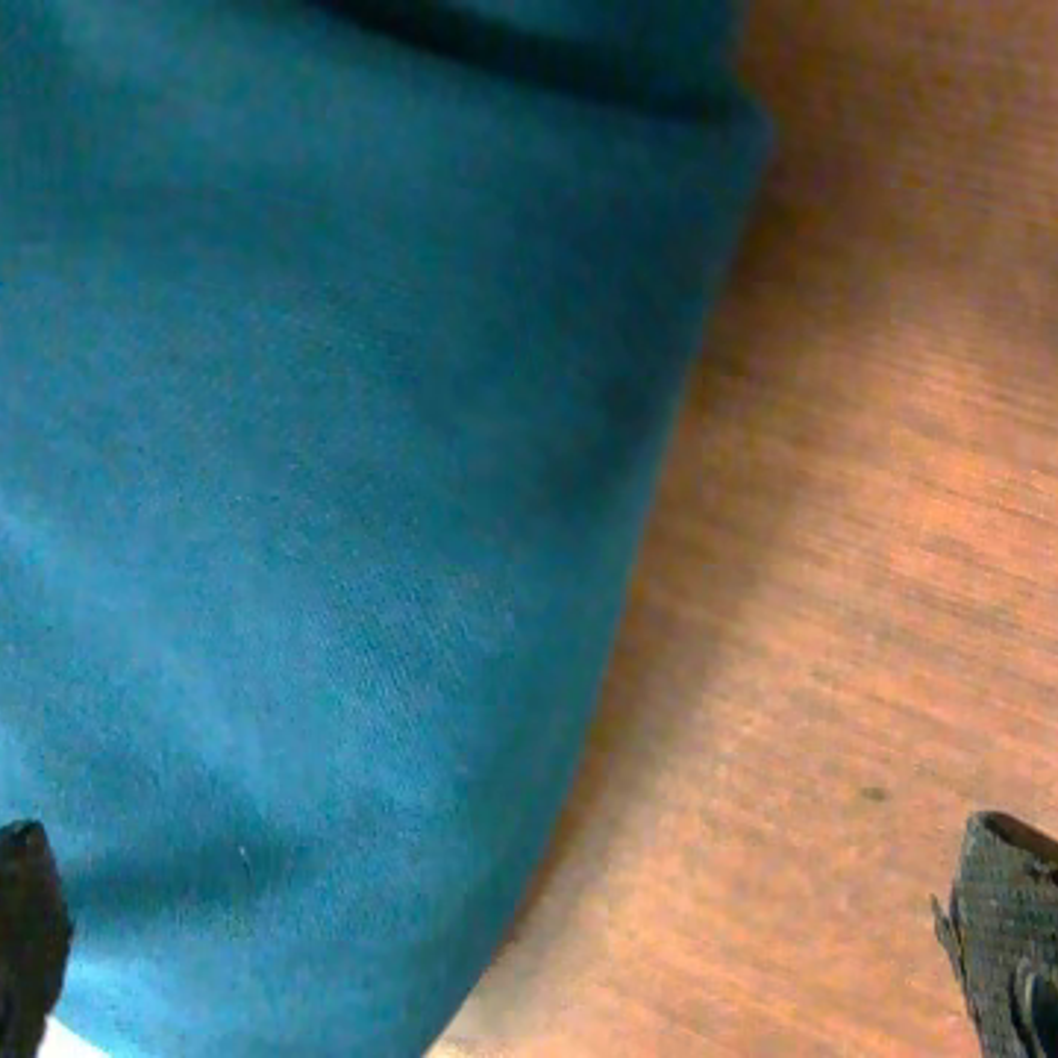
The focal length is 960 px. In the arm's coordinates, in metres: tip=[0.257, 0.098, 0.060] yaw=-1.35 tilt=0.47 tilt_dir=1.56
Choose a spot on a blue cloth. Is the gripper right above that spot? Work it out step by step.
Blue cloth: pixel (242, 268)
Where the gripper would land: (702, 607)
Offset right in the picture ≈ -0.039 m
Offset up in the picture ≈ 0.056 m
Picture right, in the arm's axes = (cos(yaw), sin(yaw)) = (cos(-1.35), sin(-1.35)) = (0.219, -0.976)
Picture up, in the arm's axes = (-sin(yaw), cos(yaw)) = (0.976, 0.219)
Move = offset right × picture right + offset up × picture up = -0.039 × (0.219, -0.976) + 0.056 × (0.976, 0.219) = (0.046, 0.050) m
New position = tip + move = (0.257, 0.098) + (0.046, 0.050) = (0.303, 0.148) m
Distance to move = √(0.046² + 0.050²) = 0.068 m
Lined up (within 0.02 m)? 0.068 ≥ 0.02, so no
